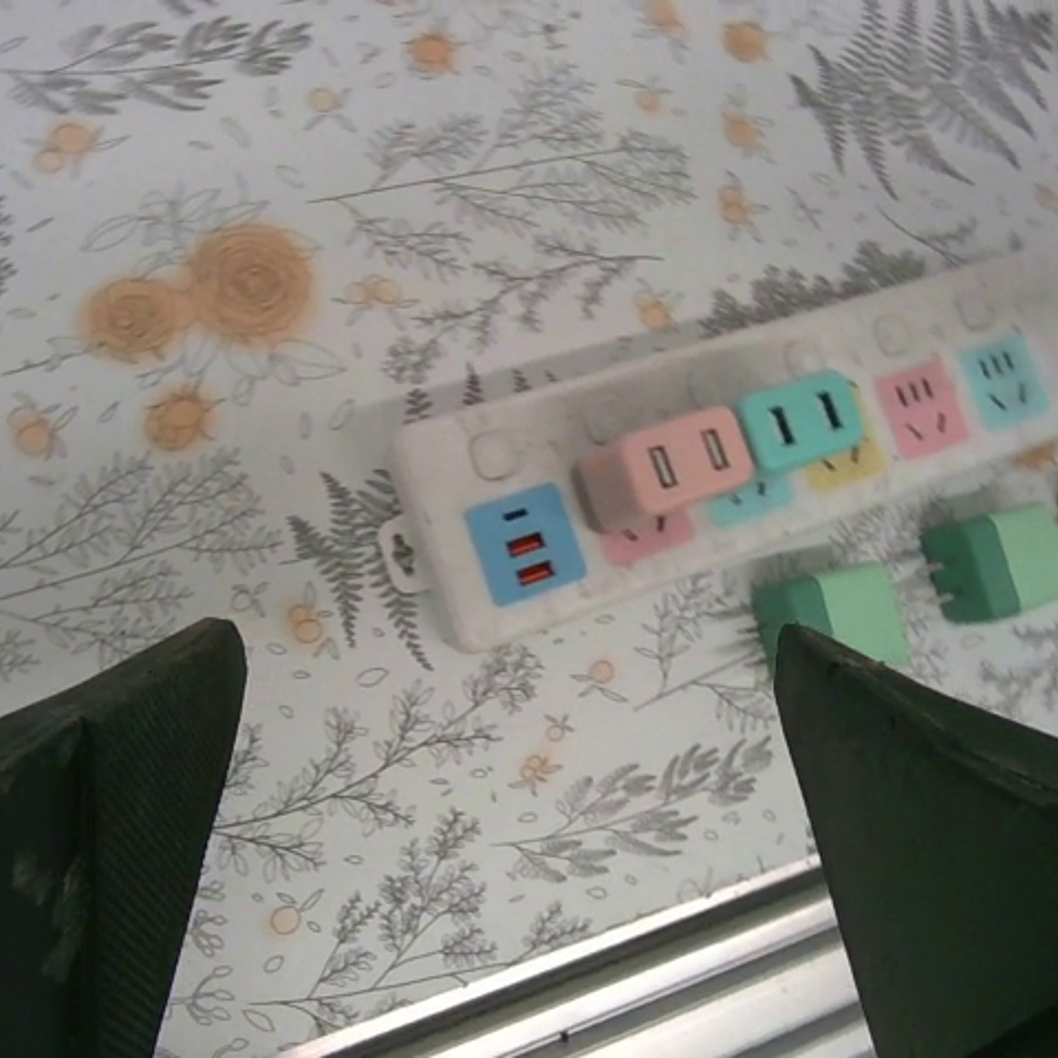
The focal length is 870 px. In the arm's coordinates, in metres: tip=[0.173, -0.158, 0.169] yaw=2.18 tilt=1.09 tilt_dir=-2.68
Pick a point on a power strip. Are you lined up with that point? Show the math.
Power strip: pixel (750, 441)
Spot straight below the gripper: (388, 673)
Offset right in the image ~ 0.097 m
Offset up in the image ~ 0.068 m
Image right, in the arm's axes = (cos(yaw), sin(yaw)) = (cos(2.18), sin(2.18)) = (-0.572, 0.820)
Image up, in the arm's axes = (-sin(yaw), cos(yaw)) = (-0.820, -0.572)
Move = offset right * image right + offset up * image up = 0.097 * (-0.572, 0.820) + 0.068 * (-0.820, -0.572) = (-0.111, 0.041) m
Target = tip + move = (0.173, -0.158) + (-0.111, 0.041) = (0.062, -0.117) m
Distance to move = sqrt((-0.111)**2 + 0.041**2) = 0.118 m
Lined up (within 0.02 m)? 0.118 >= 0.02, so no
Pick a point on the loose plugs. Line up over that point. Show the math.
Loose plugs: pixel (1003, 563)
Spot straight below the gripper: (388, 673)
Offset right in the image ~ 0.233 m
Offset up in the image ~ 0.044 m
Image right, in the arm's axes = (cos(yaw), sin(yaw)) = (cos(2.18), sin(2.18)) = (-0.572, 0.820)
Image up, in the arm's axes = (-sin(yaw), cos(yaw)) = (-0.820, -0.572)
Move = offset right * image right + offset up * image up = 0.233 * (-0.572, 0.820) + 0.044 * (-0.820, -0.572) = (-0.169, 0.166) m
Target = tip + move = (0.173, -0.158) + (-0.169, 0.166) = (0.004, 0.008) m
Distance to move = sqrt((-0.169)**2 + 0.166**2) = 0.237 m
Lined up before the move (within 0.02 m)? 0.237 >= 0.02, so no
